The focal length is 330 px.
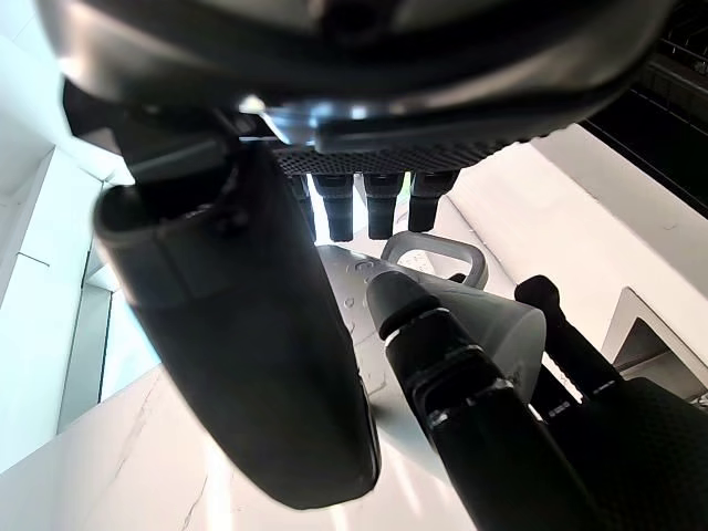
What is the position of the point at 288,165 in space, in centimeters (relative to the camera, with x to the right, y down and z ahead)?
(-1.9, -2.8, 8.8)

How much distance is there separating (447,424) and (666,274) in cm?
29.5

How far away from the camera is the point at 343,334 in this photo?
68 mm

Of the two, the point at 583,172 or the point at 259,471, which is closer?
the point at 259,471

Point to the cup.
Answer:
(453,303)

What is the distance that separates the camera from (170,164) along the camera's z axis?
4.9 centimetres

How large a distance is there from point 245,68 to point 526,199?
0.50 meters

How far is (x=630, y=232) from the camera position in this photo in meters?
0.28

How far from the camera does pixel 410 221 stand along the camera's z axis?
0.509 ft

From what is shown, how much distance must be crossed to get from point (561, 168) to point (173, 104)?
0.37 m

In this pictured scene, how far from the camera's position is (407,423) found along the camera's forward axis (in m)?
0.10

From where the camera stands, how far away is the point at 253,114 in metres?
0.06

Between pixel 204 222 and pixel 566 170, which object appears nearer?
pixel 204 222

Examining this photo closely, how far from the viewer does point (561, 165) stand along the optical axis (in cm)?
32.2

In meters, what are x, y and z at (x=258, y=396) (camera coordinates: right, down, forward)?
(-0.018, 0.023, 0.059)

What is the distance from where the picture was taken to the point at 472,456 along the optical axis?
0.07 meters

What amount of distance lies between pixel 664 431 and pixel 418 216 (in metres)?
0.12

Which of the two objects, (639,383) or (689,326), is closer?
(639,383)
